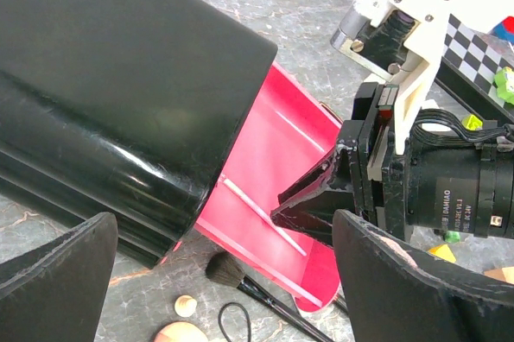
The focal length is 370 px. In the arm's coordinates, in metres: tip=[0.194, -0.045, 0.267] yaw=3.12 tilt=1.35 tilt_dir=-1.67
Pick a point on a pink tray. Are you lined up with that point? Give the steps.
Pink tray: at (287, 138)
Going straight down, the gripper lands at: (139, 300)
Gap right in the picture ≈ 0.113 m
Gap up in the picture ≈ 0.139 m
Picture right, in the arm's axes = (cos(yaw), sin(yaw)) = (cos(3.12), sin(3.12)) = (-1.000, 0.022)
Picture up, in the arm's axes = (-sin(yaw), cos(yaw)) = (-0.022, -1.000)
Move = gap right · picture right + gap up · picture up = 0.113 · (-1.000, 0.022) + 0.139 · (-0.022, -1.000) = (-0.116, -0.137) m
Goal = tip + move = (0.194, -0.045) + (-0.116, -0.137) = (0.078, -0.182) m
Length of the move = √((-0.116)² + (-0.137)²) = 0.180 m
Lined up (within 0.02 m)? 0.180 ≥ 0.02, so no
